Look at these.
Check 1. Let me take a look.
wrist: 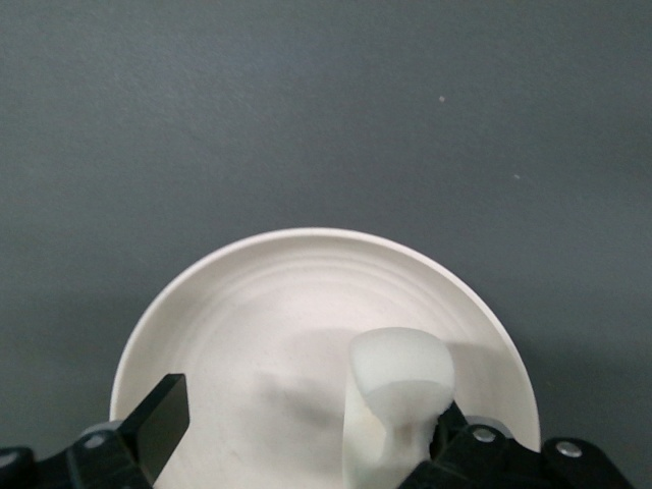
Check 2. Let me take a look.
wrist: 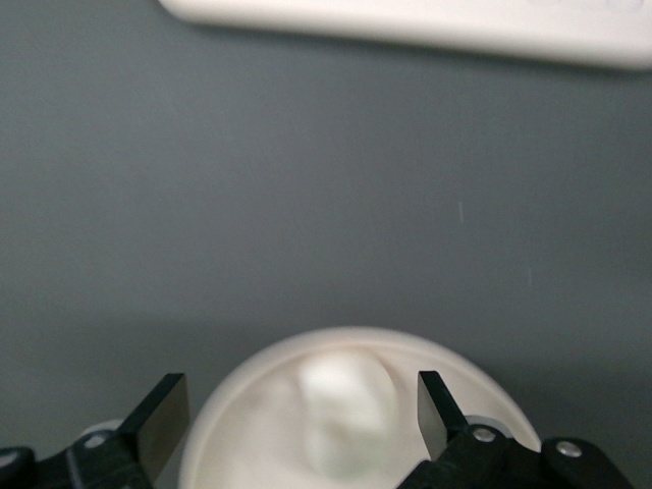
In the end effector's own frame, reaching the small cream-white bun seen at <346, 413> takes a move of 20 mm to the right, 37 mm down and 58 mm forward.
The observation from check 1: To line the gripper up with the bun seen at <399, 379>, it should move 34 mm to the right and 22 mm up.
